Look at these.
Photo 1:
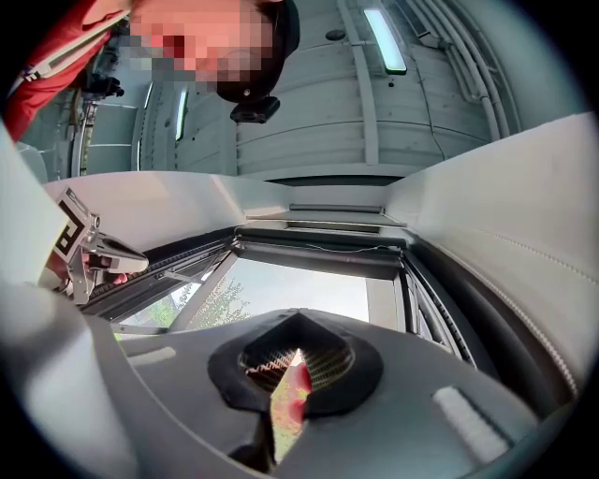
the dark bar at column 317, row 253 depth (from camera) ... 482 millimeters
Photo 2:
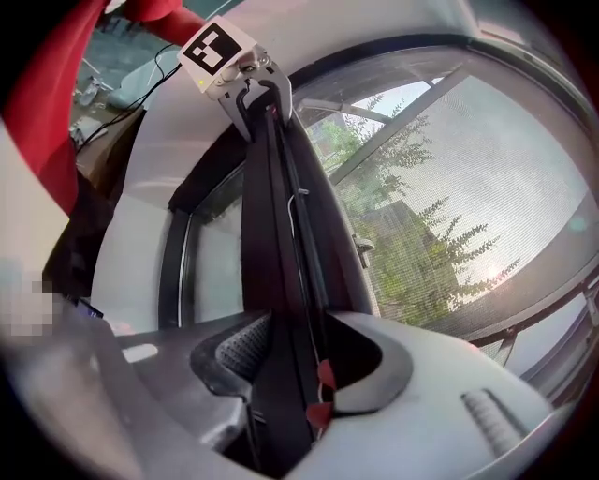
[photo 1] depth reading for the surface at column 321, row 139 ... 1288 millimeters
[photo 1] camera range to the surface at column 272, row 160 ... 1557 millimeters
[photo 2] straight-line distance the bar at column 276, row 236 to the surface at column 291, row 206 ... 31 millimeters
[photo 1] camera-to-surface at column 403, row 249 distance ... 385 millimeters
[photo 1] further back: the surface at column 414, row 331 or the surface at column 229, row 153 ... the surface at column 229, row 153
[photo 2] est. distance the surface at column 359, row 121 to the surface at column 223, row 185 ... 562 millimeters
